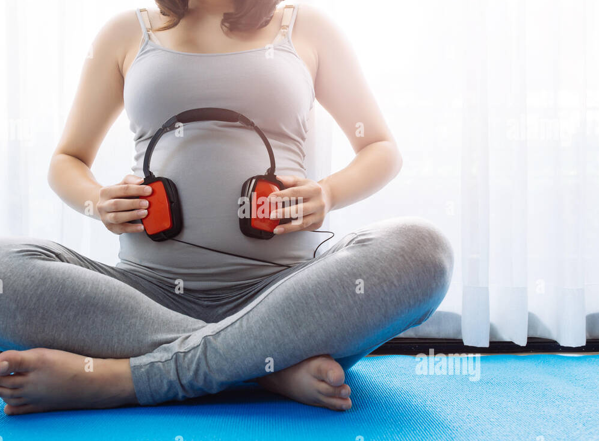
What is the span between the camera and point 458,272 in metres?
1.21

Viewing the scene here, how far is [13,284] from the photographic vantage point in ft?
2.22

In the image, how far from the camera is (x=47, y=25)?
46.2 inches

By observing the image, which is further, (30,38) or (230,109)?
(30,38)

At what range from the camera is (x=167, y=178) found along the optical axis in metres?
0.80

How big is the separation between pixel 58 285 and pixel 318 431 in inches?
15.0

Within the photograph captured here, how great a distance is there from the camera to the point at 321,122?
3.79 ft

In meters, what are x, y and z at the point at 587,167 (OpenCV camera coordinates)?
(0.63, -0.12, 1.22)

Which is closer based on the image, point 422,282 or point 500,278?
point 422,282

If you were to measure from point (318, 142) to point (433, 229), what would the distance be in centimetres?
47

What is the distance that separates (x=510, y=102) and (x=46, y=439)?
42.2 inches

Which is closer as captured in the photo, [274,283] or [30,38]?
[274,283]

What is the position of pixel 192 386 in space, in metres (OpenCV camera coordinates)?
(-0.14, 0.21, 0.68)

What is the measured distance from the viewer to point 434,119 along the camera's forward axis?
3.98ft

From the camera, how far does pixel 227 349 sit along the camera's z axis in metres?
0.66

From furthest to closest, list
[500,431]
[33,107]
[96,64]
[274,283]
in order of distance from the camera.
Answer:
[33,107] > [96,64] > [274,283] > [500,431]

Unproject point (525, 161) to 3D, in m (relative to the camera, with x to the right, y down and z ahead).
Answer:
(0.48, -0.12, 1.17)

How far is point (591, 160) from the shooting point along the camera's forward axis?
1220 millimetres

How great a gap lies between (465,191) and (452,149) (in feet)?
0.36

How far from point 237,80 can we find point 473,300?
0.67 meters

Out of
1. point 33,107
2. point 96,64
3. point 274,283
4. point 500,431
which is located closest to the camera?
point 500,431

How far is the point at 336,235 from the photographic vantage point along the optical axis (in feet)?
3.86

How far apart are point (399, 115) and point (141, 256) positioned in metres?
0.67
